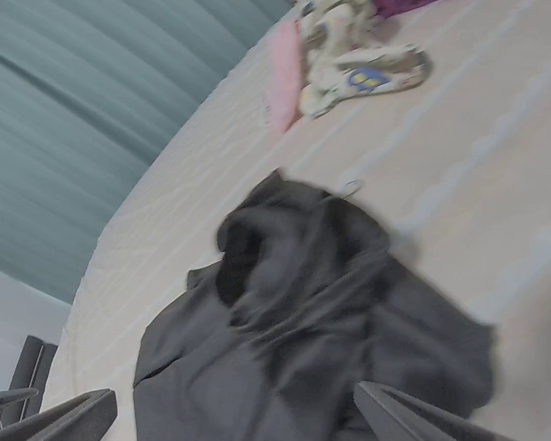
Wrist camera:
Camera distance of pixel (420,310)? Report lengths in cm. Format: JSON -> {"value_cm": 12.8}
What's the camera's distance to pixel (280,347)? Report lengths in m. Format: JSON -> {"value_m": 0.161}
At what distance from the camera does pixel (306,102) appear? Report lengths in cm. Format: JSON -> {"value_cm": 34.8}
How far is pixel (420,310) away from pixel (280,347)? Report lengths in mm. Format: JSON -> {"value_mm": 89}
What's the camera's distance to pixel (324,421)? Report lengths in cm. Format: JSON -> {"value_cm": 12.0}
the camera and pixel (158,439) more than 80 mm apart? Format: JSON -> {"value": true}
